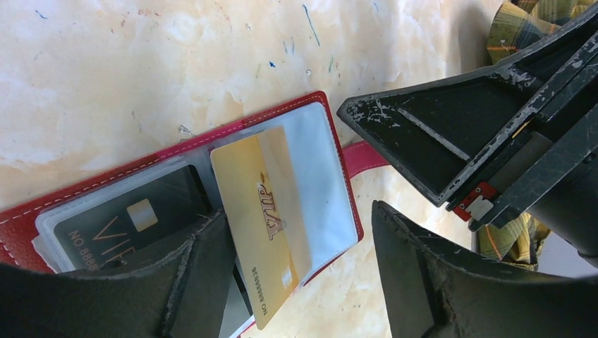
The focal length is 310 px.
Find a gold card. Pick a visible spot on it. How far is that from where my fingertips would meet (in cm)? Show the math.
Where the fingertips would meet: pixel (303, 208), depth ≈ 14.9 cm
Gold card: pixel (252, 165), depth ≈ 13.3 cm
Forward = object depth - fingertip depth = 13.3 - 14.9 = -1.6 cm
Right of the fingertips ≈ -2.3 cm
Down from the fingertips ≈ -2.1 cm
Distance = √(forward² + right² + down²) = √((-1.6)² + (-2.3)² + (-2.1)²) = 3.5 cm
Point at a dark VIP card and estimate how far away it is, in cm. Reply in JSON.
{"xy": [144, 215], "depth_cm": 12.9}
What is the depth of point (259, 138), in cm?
13.9
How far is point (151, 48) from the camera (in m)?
0.127
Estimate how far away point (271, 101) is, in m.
0.166
